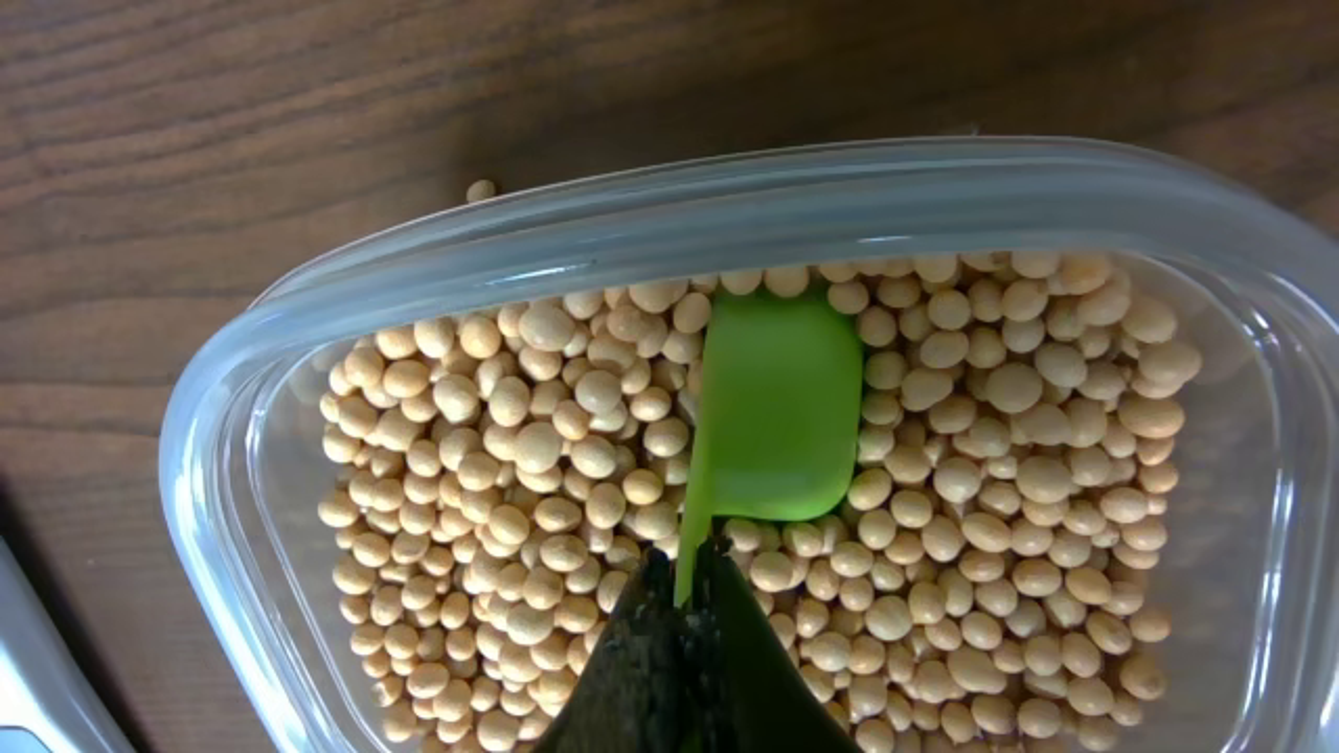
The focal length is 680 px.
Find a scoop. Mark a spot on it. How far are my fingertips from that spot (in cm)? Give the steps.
Where the fingertips would meet: pixel (661, 622), depth ≈ 9.5 cm
Scoop: pixel (783, 362), depth ≈ 10.1 cm
Forward = object depth - fingertip depth = 10.1 - 9.5 = 0.6 cm
Right of the fingertips ≈ 1.8 cm
Down from the fingertips ≈ -3.6 cm
Straight-line distance = sqrt(forward^2 + right^2 + down^2) = sqrt(0.6^2 + 1.8^2 + (-3.6)^2) = 4.1 cm
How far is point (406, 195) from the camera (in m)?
0.15
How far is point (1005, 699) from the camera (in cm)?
11.5
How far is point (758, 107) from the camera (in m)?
0.14
